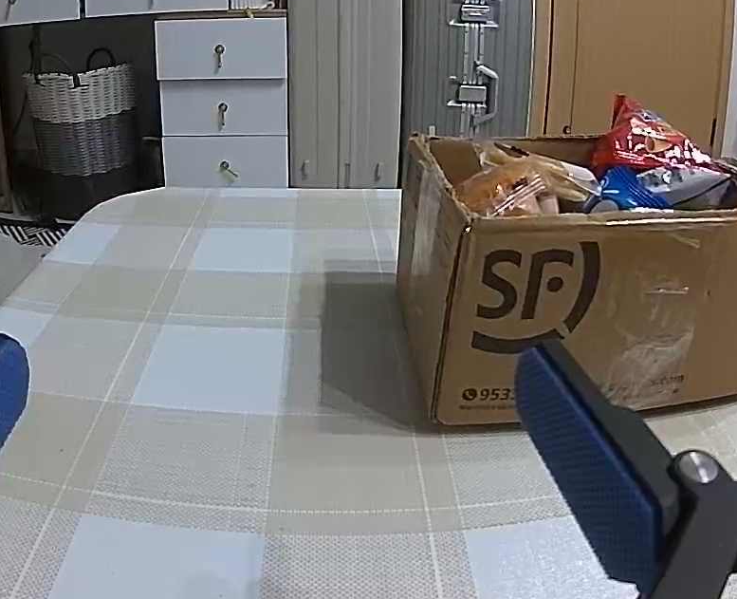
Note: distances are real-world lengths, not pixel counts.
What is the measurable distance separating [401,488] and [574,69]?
95.36 inches

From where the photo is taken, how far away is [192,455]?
221mm

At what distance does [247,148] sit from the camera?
1.554m

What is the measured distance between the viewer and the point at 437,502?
0.690ft

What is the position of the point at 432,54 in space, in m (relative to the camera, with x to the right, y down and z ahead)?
(0.192, -0.661, 1.497)

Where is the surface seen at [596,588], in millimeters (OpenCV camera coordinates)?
(79, 101, 170)

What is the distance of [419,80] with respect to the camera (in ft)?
5.029

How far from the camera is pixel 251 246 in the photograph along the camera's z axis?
16.08 inches

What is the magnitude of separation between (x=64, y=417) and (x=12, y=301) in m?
0.121

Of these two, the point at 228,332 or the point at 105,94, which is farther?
the point at 105,94

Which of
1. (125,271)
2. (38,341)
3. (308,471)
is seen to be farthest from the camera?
(125,271)

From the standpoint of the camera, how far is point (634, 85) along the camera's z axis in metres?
2.313

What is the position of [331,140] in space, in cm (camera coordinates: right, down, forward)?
(-10.0, -43.8, 157.1)

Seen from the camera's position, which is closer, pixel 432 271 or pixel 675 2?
pixel 432 271

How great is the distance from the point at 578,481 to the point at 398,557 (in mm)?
113

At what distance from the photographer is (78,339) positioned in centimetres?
28.1

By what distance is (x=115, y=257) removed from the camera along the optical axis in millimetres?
374

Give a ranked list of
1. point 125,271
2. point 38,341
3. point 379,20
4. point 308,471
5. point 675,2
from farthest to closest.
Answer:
point 675,2
point 379,20
point 125,271
point 38,341
point 308,471

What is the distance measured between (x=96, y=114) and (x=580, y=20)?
1931 mm

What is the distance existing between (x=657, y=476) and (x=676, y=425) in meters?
0.204

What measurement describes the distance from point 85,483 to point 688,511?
0.200 metres

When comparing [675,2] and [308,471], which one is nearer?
[308,471]

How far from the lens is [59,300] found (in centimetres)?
31.3
